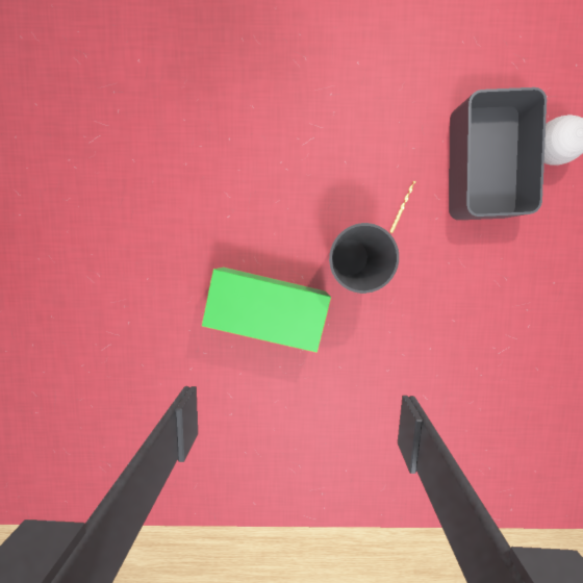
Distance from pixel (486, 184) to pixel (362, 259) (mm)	193
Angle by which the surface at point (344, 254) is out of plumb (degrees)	90
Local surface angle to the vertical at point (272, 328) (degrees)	90
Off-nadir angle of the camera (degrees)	7
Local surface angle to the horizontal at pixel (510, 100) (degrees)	90
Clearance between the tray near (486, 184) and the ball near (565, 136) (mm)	6
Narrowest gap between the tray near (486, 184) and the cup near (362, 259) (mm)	114
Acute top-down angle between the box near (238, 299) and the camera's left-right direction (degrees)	13
